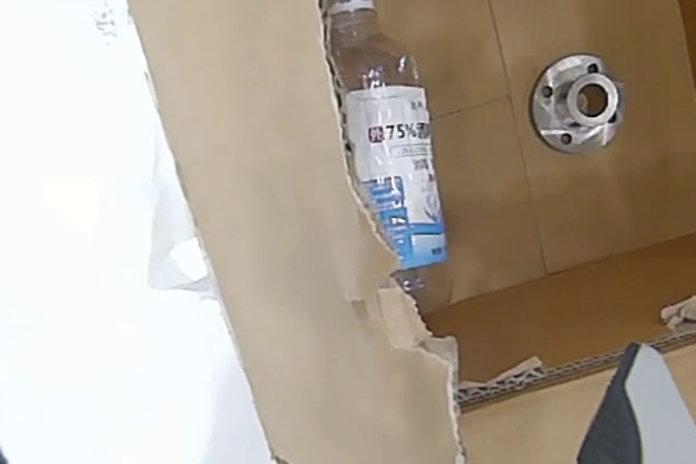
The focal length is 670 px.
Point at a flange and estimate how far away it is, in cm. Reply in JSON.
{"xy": [580, 105], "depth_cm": 38.9}
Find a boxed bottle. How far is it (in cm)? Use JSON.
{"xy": [392, 134], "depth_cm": 33.3}
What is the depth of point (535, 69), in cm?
39.0
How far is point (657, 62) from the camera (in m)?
0.392
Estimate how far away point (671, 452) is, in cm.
10.1
